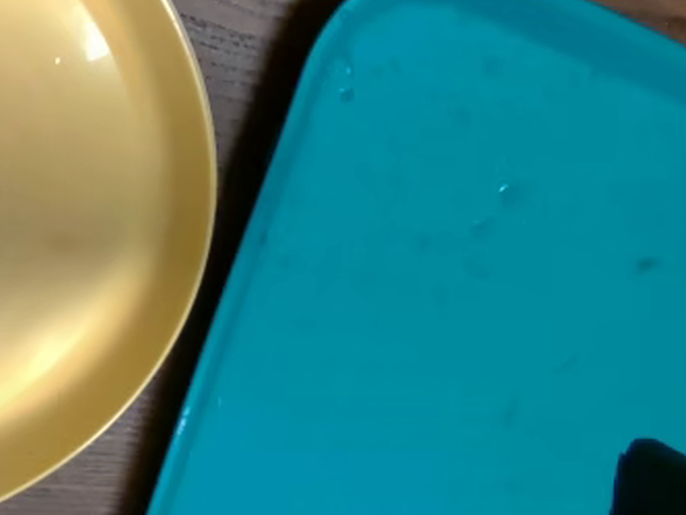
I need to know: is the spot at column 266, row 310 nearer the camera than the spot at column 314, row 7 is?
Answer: No.
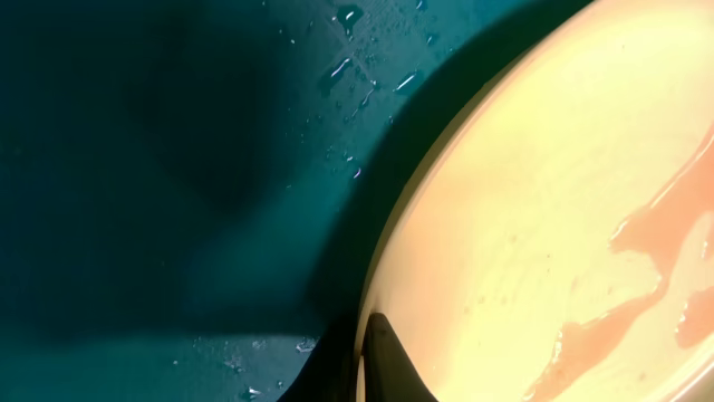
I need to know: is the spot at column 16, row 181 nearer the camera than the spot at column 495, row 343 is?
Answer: Yes.
